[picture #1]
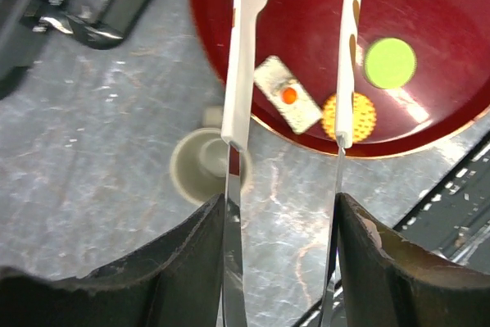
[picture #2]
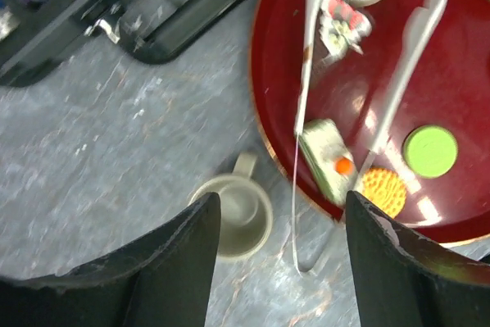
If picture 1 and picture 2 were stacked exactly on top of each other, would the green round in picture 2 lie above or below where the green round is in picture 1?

below

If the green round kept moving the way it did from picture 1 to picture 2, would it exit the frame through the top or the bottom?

the bottom

